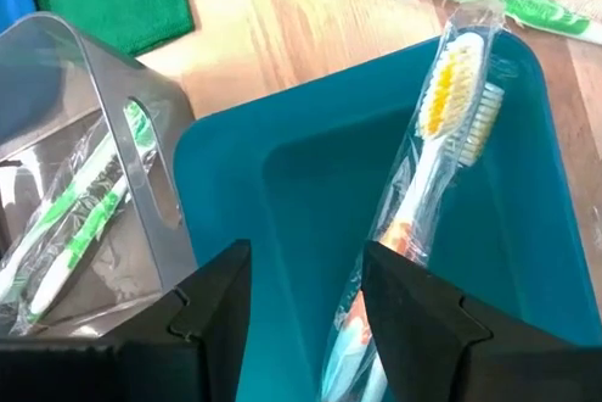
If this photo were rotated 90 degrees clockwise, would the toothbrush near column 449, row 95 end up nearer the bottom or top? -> Bottom
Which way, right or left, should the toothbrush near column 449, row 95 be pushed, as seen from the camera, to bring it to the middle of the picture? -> Left
